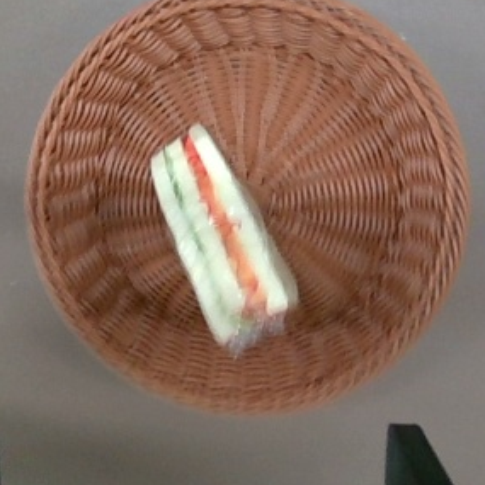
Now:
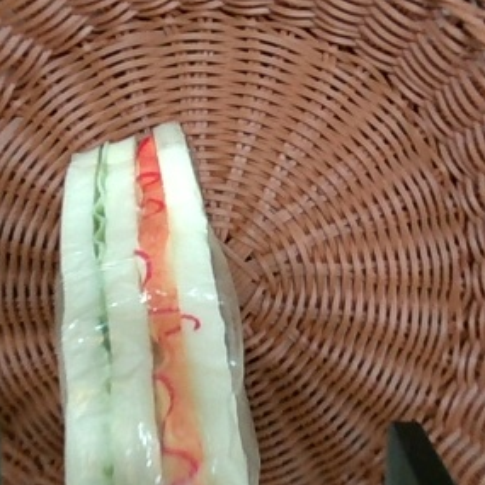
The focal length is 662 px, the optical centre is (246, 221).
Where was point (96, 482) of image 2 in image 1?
[215, 305]
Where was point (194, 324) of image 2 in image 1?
[238, 226]
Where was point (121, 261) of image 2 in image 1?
[194, 206]
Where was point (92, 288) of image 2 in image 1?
[185, 224]
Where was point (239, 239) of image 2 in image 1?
[253, 174]
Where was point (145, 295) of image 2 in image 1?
[211, 220]
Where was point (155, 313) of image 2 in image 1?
[218, 227]
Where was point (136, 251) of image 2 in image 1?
[200, 199]
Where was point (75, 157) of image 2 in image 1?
[151, 158]
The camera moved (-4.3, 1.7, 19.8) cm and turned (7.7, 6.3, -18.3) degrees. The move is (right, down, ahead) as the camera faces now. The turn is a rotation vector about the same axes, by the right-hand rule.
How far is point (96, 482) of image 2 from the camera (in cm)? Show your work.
In image 1: (215, 305)
Lens distortion: small
With the camera's turn undone = (215, 305) rotated by (-7.7, -6.3, 18.3) degrees = (100, 371)
Disparity in y = 371 - 482 = -111 px
Pixels from centre = 371 - 221 = 150 px
Depth = (focal length * move down - pixels from centre * move ahead) / disparity = (662 * 1.7 - 150 * 19.8) / (-111) = (1125.4 - 2970) / (-111) = -1844.6 / (-111) = 16.6 cm
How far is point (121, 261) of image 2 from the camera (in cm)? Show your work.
In image 1: (194, 206)
Lens distortion: small
With the camera's turn undone = (194, 206) rotated by (-7.7, -6.3, 18.3) degrees = (114, 267)
Disparity in x = 114 - 121 = -7 px, too small to triangulate
Depth by eye ~ 19.8 cm
